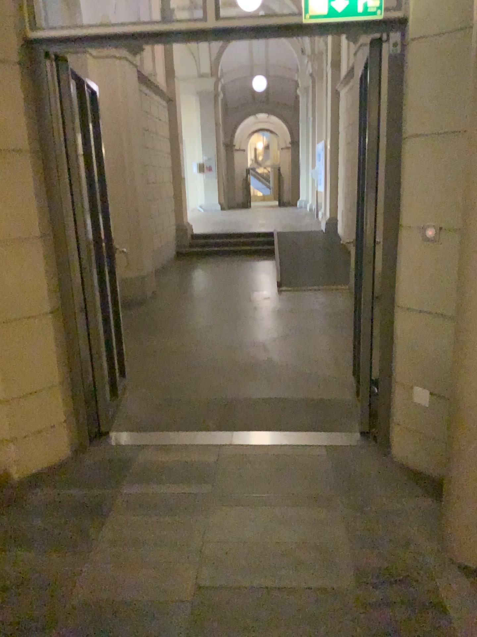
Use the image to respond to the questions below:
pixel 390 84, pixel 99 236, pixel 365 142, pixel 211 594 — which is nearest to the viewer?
pixel 211 594

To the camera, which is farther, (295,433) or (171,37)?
(295,433)

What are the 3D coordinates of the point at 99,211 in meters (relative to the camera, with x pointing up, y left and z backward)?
(0.62, 0.86, -3.27)

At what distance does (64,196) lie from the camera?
109 inches

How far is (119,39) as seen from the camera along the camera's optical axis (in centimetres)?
253

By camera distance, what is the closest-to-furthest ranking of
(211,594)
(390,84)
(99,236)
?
(211,594), (390,84), (99,236)

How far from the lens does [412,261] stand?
2.58 metres

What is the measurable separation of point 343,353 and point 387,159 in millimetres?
2204

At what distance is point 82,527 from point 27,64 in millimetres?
2180

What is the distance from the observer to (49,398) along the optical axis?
9.27 ft

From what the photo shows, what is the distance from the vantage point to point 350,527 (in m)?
2.26

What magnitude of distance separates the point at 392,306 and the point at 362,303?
508mm

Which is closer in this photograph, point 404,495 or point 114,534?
point 114,534

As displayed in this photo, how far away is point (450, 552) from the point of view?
206cm

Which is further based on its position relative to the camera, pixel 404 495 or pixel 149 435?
pixel 149 435

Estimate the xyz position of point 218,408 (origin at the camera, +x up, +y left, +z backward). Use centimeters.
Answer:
(-64, 12, -348)

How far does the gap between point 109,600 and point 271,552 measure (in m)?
0.64

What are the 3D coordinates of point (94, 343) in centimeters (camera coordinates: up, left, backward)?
(-19, 85, -313)

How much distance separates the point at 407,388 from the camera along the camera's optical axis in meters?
2.69

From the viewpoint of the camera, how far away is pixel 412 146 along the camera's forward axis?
2.44 metres

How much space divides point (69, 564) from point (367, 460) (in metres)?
1.54

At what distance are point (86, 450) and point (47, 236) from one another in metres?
1.21

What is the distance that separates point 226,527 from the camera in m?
2.29
